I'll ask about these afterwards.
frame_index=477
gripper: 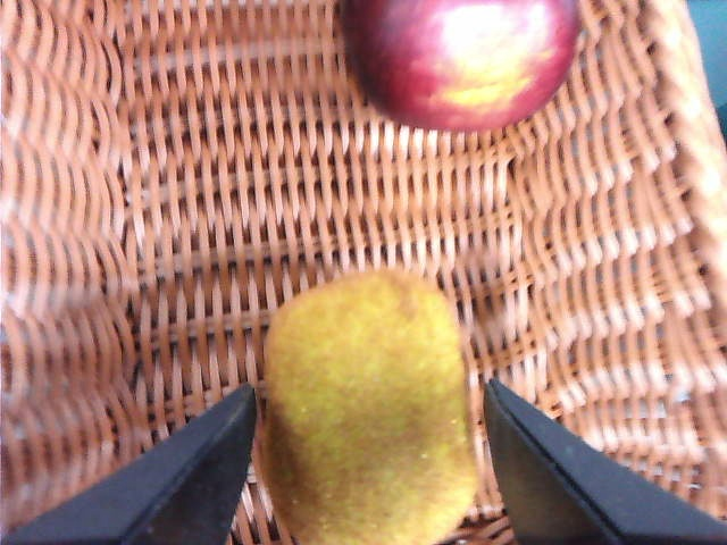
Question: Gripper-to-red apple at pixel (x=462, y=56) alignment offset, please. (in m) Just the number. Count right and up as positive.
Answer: [0.022, 0.077]

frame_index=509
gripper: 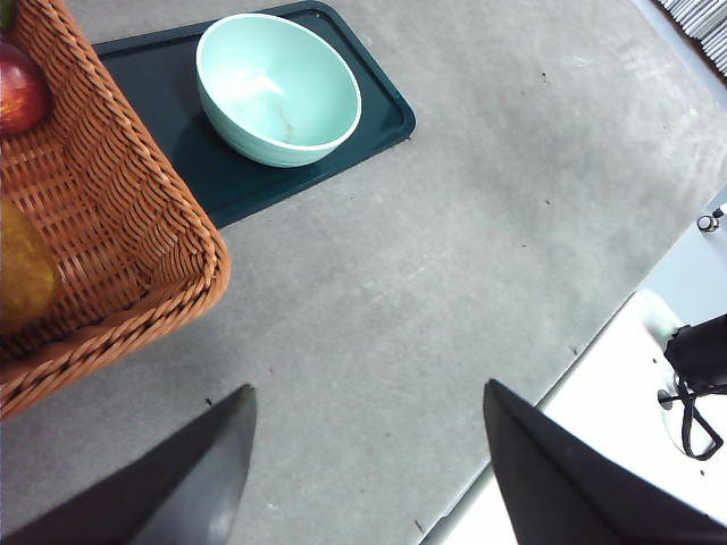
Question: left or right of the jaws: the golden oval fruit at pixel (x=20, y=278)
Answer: left

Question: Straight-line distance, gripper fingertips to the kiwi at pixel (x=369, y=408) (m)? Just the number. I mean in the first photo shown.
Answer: 0.009

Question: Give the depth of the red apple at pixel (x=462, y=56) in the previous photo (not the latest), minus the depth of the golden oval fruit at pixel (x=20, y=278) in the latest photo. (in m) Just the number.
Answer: -0.079

